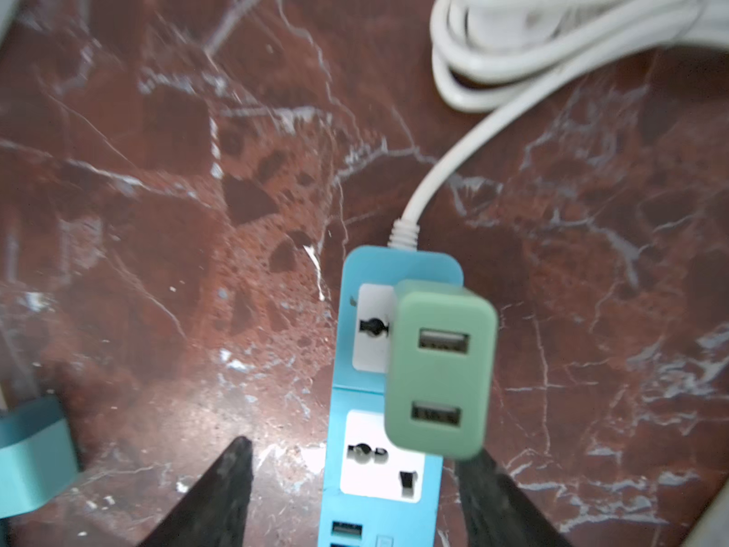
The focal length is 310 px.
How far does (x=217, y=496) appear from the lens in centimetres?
6.9

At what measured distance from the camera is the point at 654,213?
0.15 meters

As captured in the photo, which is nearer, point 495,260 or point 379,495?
point 379,495

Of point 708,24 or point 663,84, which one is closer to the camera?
point 708,24

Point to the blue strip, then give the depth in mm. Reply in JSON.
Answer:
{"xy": [378, 268], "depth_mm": 126}

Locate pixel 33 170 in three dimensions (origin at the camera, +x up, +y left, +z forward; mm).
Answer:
(52, 178, 157)

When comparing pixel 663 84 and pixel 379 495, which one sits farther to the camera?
pixel 663 84

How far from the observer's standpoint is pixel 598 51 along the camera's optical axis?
0.13 meters

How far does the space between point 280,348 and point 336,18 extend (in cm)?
15.7

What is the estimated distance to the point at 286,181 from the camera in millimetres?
156

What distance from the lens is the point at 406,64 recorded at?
0.501 feet

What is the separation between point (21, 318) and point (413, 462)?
0.22 meters

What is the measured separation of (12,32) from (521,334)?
0.30 meters

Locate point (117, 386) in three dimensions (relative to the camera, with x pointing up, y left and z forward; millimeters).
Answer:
(-57, 135, 161)

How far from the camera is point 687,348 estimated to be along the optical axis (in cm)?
15.7

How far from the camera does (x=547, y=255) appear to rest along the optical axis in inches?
6.14

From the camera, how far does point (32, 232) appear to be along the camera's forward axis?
0.16m

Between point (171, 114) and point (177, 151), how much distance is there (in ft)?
0.06
